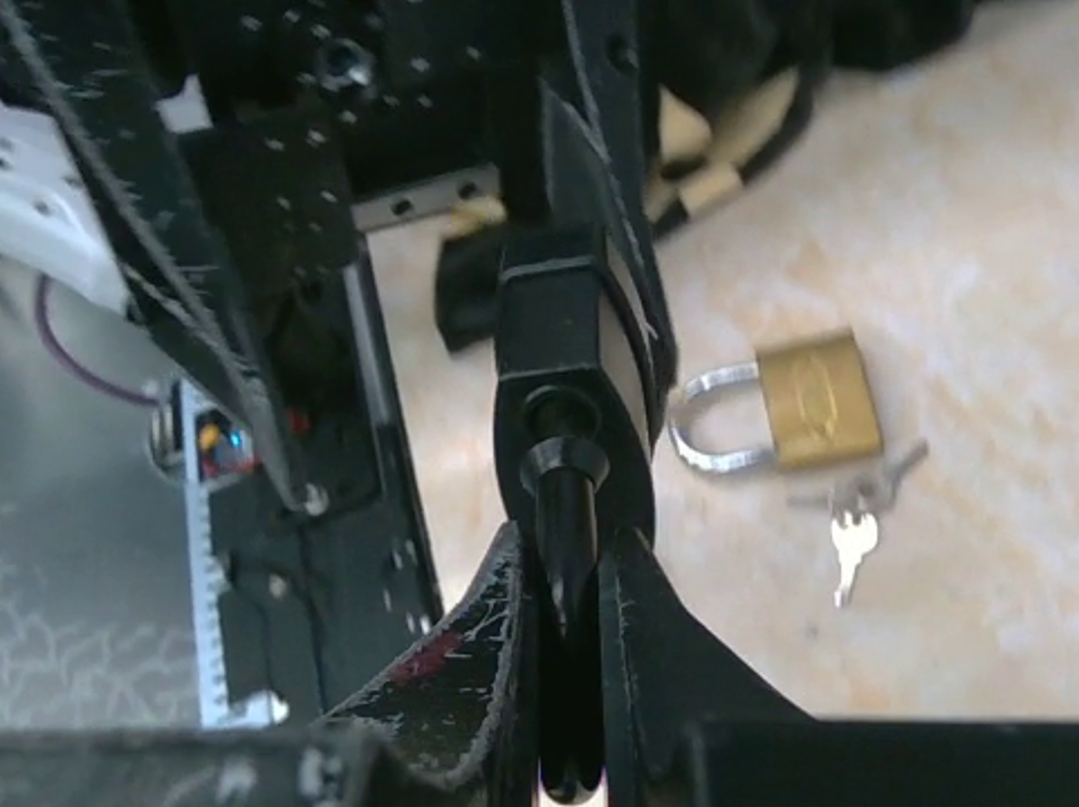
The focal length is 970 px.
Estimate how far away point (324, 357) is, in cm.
56.4
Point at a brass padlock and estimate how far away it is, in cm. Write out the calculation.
Position in the image: (806, 375)
Opposite edges: (674, 440), (872, 390)
Size in pixels = √((872 − 674)² + (440 − 390)²) = 204 px
True size ≈ 10.2 cm
Distance from the camera = focal length × true size / size in pixels = 970 × 10.2 / 204 = 48.5 cm
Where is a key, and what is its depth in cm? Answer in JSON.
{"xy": [853, 525], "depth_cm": 45.4}
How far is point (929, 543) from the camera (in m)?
0.44
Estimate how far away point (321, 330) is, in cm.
57.1
